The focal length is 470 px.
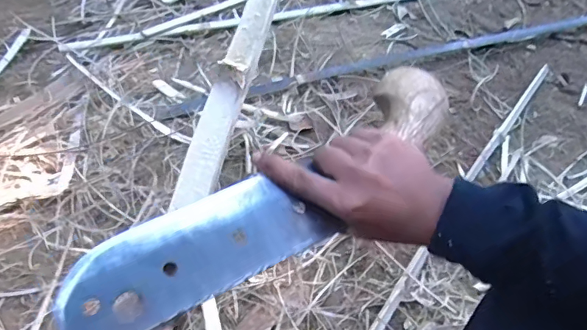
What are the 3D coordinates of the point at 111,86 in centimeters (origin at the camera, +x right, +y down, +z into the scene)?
(-45.9, -19.6, 121.6)

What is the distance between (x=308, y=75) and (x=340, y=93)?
0.332ft

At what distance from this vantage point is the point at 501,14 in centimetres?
172.1

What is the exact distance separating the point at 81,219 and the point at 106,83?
41.2 cm

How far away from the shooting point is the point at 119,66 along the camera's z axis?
127.7cm

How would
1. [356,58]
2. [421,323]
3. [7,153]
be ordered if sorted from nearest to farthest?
[421,323]
[7,153]
[356,58]

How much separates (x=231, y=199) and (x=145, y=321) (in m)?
0.10

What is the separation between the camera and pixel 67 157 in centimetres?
105.4

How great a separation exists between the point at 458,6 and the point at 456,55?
0.37 meters

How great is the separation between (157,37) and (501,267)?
125.2 cm

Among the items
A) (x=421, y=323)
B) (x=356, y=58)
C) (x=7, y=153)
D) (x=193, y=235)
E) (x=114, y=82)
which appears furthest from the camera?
(x=356, y=58)

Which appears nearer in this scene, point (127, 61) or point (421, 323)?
point (421, 323)

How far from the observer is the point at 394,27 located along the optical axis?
5.038ft

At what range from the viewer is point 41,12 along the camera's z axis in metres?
1.51

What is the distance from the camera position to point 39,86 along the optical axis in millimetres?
1207

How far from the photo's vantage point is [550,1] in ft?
5.98

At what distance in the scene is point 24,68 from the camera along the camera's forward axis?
4.243 ft

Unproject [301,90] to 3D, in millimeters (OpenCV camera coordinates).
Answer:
(22, -198, 1273)

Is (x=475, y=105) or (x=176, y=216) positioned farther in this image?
(x=475, y=105)

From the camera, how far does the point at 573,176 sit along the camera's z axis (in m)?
1.12

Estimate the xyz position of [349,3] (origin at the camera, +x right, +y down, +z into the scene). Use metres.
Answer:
(0.193, -0.551, 1.641)

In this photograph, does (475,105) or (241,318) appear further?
(475,105)

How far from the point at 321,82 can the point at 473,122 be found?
0.42 m
